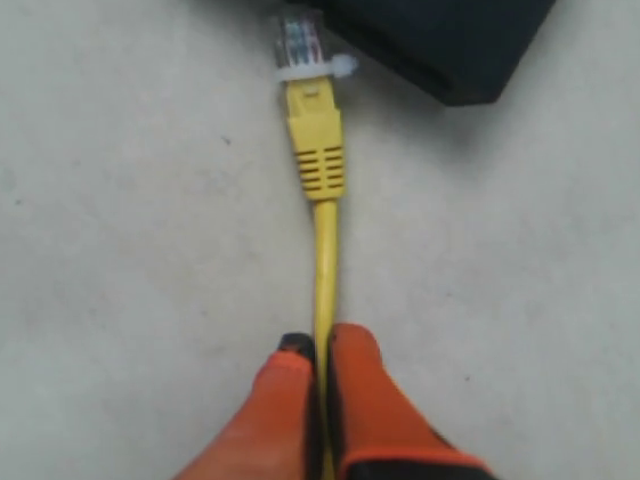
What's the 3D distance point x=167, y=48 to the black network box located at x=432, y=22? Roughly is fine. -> about 56 mm
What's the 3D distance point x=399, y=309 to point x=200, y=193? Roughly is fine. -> about 57 mm
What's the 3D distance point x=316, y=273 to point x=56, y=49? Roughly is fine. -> about 72 mm
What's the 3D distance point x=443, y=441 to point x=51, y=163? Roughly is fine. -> about 97 mm
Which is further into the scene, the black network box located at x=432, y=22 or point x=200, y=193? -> point x=200, y=193
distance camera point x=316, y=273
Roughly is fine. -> about 124 mm
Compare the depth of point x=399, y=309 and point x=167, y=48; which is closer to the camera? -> point x=167, y=48
